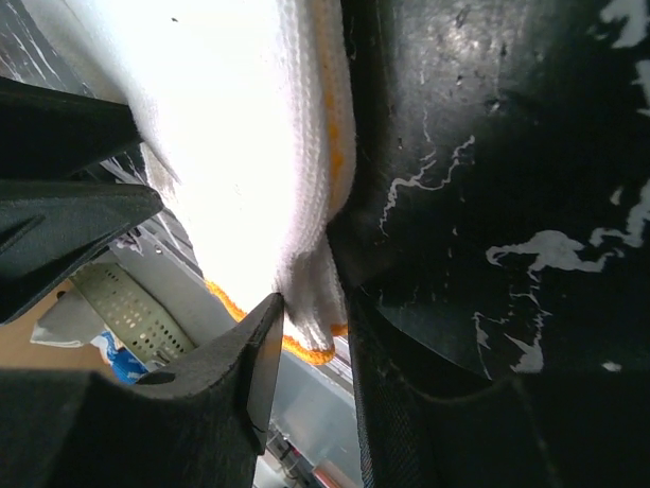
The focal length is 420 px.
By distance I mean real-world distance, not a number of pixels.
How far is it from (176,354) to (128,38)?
2.273 feet

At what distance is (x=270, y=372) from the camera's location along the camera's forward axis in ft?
0.341

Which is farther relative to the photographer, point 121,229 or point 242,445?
point 121,229

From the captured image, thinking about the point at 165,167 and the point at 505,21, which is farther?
the point at 165,167

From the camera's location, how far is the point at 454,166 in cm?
8.0

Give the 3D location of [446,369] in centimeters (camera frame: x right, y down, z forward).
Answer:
(2.3, 2.4, 7.9)

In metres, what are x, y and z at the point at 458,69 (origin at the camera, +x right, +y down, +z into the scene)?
(0.021, -0.028, 0.066)

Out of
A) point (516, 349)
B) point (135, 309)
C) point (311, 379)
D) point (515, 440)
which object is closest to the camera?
point (515, 440)

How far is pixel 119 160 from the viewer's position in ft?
0.895

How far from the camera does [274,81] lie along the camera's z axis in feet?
0.253

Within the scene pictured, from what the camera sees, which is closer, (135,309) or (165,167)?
(165,167)

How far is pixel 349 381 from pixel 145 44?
0.597 feet

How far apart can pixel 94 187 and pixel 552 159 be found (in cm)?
13.0

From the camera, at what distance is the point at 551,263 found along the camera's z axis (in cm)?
7.8

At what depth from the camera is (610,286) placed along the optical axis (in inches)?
2.85

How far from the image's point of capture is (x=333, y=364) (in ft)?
0.751

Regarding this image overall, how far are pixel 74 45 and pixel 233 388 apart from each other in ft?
0.442

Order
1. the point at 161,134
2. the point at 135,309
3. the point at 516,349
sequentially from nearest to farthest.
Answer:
the point at 516,349, the point at 161,134, the point at 135,309

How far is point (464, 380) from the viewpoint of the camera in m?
0.072

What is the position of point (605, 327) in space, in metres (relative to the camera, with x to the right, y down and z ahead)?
(0.054, 0.016, 0.079)

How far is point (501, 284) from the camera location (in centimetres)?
9.2

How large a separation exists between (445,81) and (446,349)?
85mm

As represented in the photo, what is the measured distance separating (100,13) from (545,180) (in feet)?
0.391
